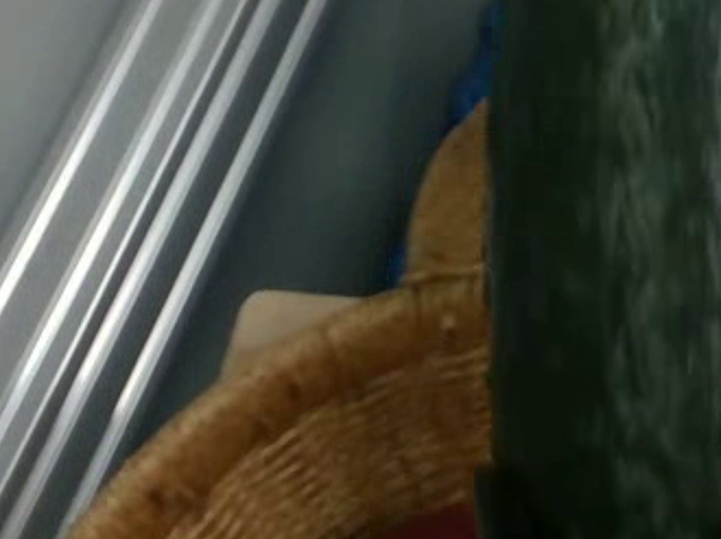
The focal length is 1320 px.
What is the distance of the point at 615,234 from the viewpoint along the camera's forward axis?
5.80 inches

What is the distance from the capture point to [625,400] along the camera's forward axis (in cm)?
14.7

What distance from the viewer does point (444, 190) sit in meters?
0.286

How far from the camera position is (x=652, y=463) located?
147mm

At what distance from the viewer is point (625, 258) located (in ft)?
0.483

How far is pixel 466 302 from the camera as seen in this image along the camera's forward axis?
0.915 ft

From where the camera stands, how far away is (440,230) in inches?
11.30

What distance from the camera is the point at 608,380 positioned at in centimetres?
14.7

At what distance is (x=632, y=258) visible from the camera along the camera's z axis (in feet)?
0.483
